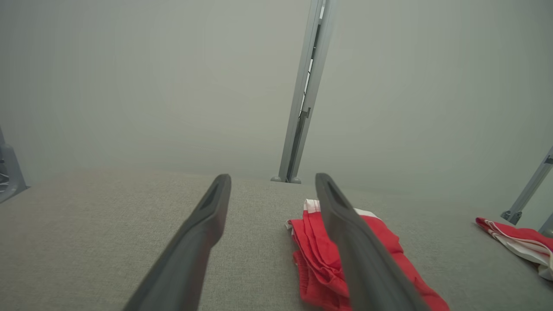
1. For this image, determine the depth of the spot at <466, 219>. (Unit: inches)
17.7 inches
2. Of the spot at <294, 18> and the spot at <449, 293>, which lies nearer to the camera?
the spot at <449, 293>
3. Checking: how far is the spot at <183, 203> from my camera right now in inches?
13.3 inches
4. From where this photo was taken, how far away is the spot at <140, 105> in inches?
25.6 inches
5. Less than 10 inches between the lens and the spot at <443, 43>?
no
